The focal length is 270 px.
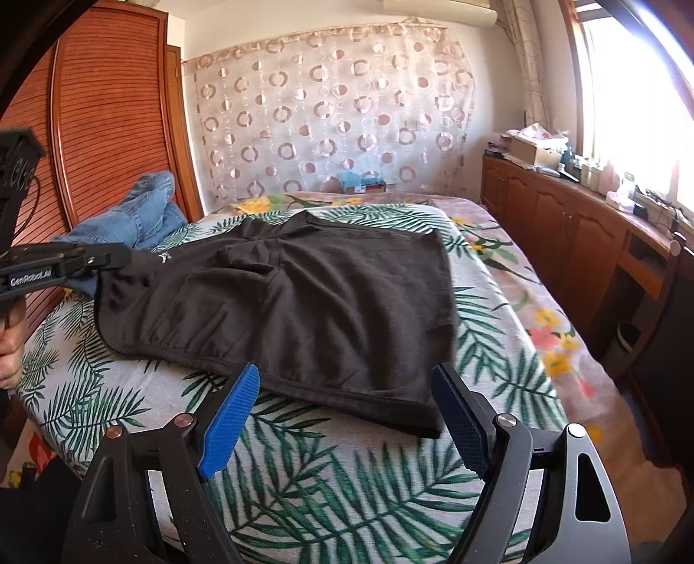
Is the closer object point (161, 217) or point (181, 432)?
point (181, 432)

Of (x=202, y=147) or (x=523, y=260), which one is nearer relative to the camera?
(x=523, y=260)

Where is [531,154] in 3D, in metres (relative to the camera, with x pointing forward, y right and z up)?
(1.168, 1.113, 0.879)

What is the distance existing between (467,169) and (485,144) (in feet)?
0.886

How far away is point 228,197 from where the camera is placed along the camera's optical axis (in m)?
2.063

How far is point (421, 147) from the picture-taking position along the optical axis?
1.728m

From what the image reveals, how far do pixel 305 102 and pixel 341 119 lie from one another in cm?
30.7

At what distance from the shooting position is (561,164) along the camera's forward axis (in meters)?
1.086

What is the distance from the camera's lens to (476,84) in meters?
1.371

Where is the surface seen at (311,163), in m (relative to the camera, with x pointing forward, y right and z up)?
(1.888, -0.256, 1.055)

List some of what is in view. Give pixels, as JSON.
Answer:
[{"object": "leaf-print bed sheet", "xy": [329, 486]}, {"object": "slatted wooden headboard", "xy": [108, 108]}, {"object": "wooden cabinet", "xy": [577, 225]}]

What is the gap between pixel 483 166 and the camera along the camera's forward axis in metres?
1.722

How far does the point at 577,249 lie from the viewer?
914 mm

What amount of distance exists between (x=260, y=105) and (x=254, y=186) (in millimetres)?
687

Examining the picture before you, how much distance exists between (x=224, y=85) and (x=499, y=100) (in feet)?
7.075

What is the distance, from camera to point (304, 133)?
175.3 centimetres

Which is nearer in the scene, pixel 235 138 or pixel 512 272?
pixel 512 272

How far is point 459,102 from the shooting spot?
1478mm
